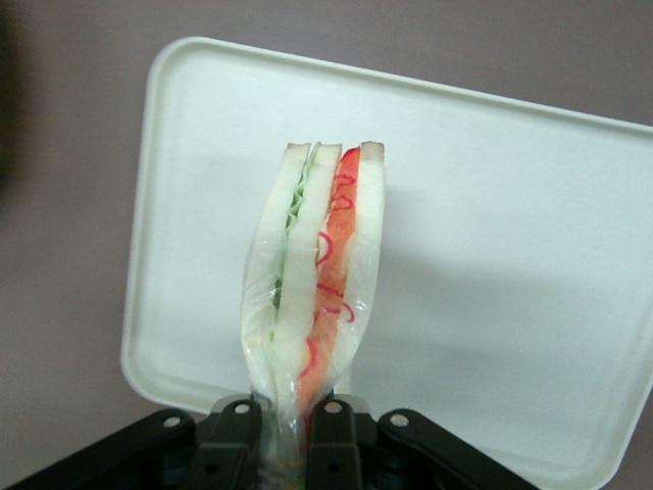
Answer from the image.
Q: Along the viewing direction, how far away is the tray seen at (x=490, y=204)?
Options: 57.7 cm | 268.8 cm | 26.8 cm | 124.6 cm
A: 26.8 cm
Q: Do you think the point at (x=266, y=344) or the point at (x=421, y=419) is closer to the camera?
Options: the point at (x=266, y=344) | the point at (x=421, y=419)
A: the point at (x=421, y=419)
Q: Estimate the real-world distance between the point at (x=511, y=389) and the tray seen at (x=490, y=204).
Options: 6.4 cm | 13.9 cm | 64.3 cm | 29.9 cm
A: 13.9 cm
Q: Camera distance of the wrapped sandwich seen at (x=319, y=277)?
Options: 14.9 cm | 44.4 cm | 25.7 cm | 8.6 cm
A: 14.9 cm
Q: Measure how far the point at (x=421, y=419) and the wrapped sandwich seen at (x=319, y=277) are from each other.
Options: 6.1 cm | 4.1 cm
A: 6.1 cm
